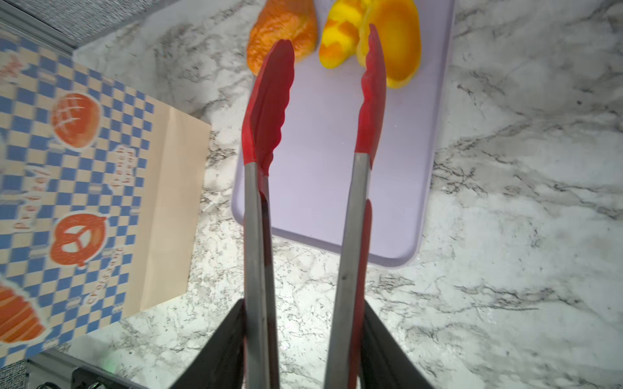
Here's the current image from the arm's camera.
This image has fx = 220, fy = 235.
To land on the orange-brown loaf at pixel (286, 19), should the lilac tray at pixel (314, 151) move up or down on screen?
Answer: up
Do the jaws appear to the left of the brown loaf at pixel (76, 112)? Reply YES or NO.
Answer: NO
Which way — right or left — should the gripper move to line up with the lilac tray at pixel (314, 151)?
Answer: right
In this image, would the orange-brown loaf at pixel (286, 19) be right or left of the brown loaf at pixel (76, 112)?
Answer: right
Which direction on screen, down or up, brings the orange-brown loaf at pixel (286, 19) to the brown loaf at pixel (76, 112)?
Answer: down
